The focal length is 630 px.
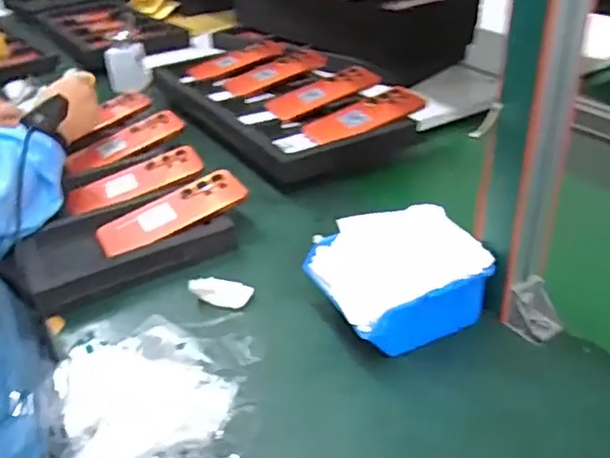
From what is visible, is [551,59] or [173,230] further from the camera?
[173,230]

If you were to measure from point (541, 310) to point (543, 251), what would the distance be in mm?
55

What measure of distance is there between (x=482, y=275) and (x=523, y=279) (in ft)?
0.16

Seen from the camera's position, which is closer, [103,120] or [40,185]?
[40,185]

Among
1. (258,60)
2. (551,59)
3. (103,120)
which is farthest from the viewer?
(258,60)

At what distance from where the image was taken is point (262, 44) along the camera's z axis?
1128 millimetres

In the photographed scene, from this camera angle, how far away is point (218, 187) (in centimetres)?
74.6

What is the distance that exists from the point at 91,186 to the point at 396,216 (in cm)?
41.4

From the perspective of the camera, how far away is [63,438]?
499 millimetres

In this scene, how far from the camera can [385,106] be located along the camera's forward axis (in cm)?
87.8

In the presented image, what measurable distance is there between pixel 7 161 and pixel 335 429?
452 mm

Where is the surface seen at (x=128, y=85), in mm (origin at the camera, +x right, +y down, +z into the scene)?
(-315, -255, 1129)

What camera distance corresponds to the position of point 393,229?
0.59 m

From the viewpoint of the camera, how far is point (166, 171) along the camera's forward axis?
799mm

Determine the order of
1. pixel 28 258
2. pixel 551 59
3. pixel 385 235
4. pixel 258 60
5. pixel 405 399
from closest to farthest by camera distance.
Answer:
pixel 551 59, pixel 405 399, pixel 385 235, pixel 28 258, pixel 258 60

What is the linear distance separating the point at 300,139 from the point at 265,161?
2.72 inches

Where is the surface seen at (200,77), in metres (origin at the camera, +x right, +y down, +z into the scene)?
(-0.176, -0.256, 1.069)

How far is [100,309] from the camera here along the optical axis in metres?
0.63

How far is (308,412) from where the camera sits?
0.52 meters

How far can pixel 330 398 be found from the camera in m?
0.53

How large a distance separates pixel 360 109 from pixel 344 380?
0.45 metres

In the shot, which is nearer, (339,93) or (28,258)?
(28,258)

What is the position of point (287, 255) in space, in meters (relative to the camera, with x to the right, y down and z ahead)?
(-0.019, 0.029, 0.697)
